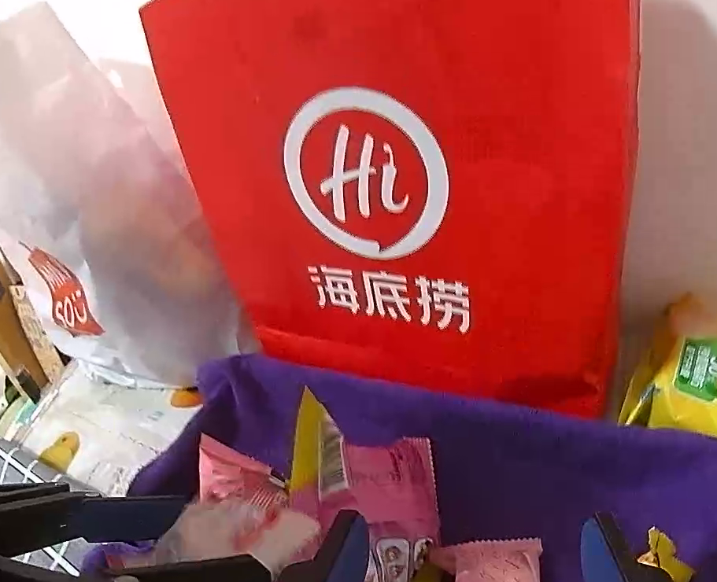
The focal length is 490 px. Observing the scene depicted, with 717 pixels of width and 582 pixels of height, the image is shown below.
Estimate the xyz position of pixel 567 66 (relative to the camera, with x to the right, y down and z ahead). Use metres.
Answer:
(0.062, -0.078, 0.140)

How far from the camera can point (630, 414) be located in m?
0.215

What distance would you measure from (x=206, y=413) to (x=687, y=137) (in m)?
0.329

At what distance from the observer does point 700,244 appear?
24.6 cm

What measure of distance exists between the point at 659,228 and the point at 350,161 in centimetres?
19.0

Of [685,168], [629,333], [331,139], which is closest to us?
[331,139]

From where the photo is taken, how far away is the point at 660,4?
0.191 metres

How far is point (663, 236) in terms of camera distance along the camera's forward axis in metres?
0.258

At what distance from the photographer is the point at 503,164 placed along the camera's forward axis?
0.175 meters

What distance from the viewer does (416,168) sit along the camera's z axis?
0.645 feet

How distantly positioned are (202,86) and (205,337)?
18.1cm

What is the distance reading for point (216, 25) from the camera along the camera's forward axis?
0.649ft

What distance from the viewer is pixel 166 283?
31.8 cm

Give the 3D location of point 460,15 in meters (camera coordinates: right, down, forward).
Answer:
(0.028, -0.098, 0.149)

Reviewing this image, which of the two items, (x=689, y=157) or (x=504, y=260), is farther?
(x=689, y=157)

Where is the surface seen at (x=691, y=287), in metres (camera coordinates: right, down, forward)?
(0.211, -0.012, 0.262)

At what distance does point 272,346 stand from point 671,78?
293 millimetres

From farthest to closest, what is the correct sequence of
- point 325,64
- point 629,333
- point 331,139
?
point 629,333 > point 331,139 > point 325,64

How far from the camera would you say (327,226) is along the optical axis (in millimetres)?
242

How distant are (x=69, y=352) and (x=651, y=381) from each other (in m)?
0.470

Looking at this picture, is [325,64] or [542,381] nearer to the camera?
[325,64]

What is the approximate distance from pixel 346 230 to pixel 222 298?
0.141 metres

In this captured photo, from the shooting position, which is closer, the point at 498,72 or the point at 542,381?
the point at 498,72
